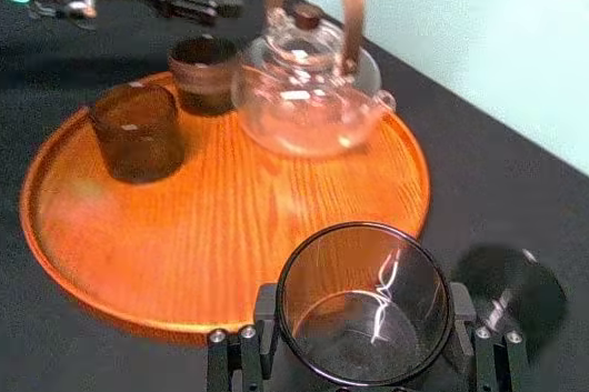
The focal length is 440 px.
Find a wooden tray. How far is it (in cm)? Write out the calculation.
Position in the image: (235, 228)
Edges: (20, 218), (423, 226)
Size in pixels = sqrt((423 - 20)^2 + (226 - 218)^2) = 403 px
Physical size ≈ 29.6 cm
Distance = focal length * physical size / size in pixels = 440 * 29.6 / 403 = 32.3 cm
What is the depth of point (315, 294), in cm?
19.9
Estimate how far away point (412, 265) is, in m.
0.191
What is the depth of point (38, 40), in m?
0.551
